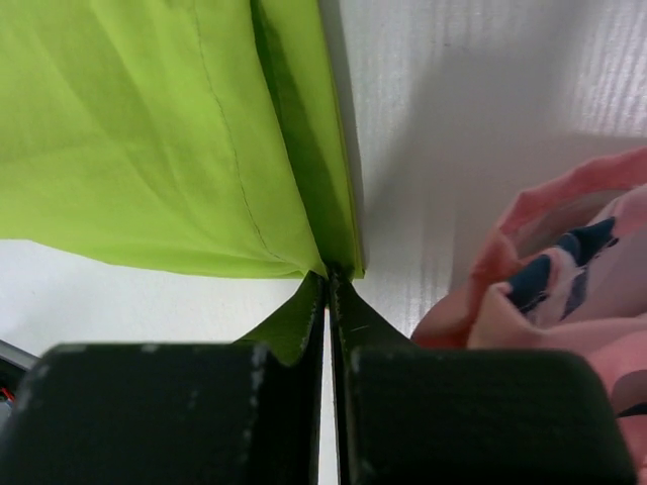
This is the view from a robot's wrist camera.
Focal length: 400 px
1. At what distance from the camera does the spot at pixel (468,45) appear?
Approximately 0.105 metres.
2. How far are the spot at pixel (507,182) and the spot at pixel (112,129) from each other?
Approximately 0.161 metres.
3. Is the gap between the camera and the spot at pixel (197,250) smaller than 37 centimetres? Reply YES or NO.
YES.
